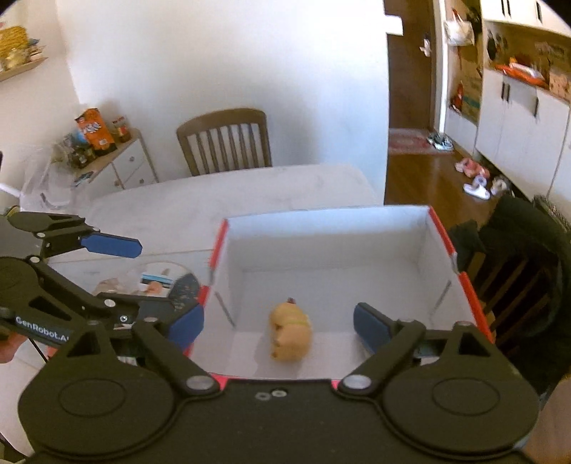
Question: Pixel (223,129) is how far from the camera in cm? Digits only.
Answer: 120.7

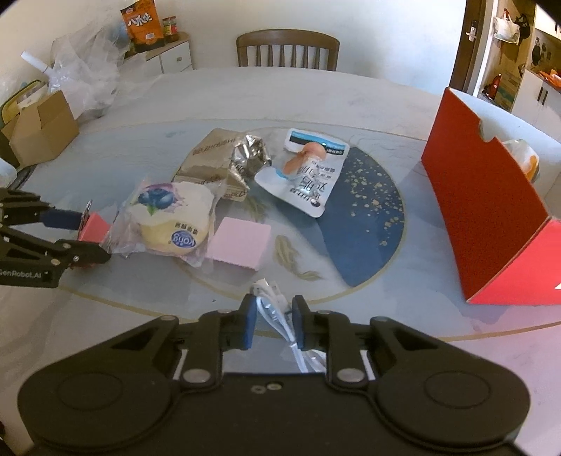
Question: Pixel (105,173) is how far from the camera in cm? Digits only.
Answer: 28.5

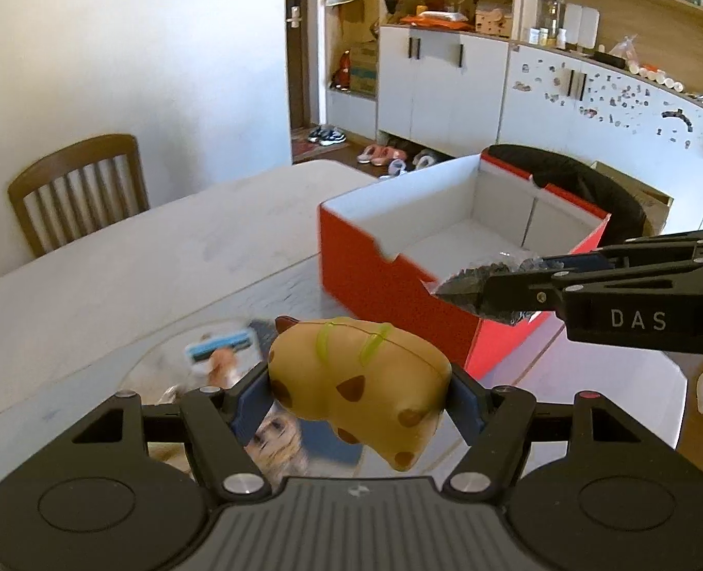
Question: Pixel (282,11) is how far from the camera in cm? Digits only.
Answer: 109.0

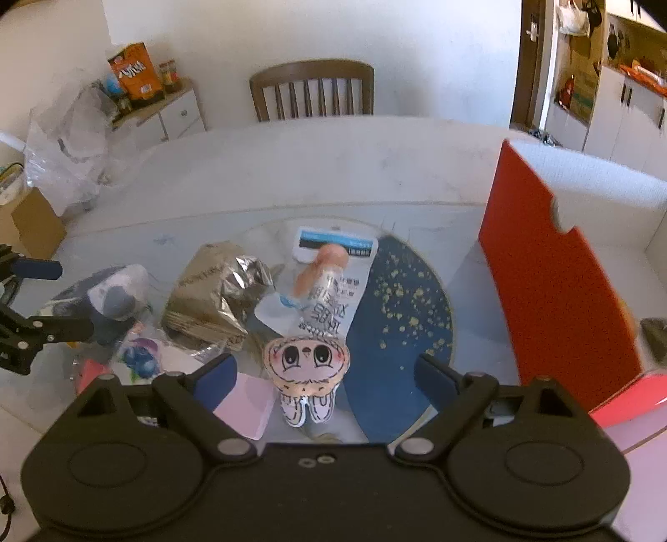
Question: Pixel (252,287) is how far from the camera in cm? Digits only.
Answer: 22.6

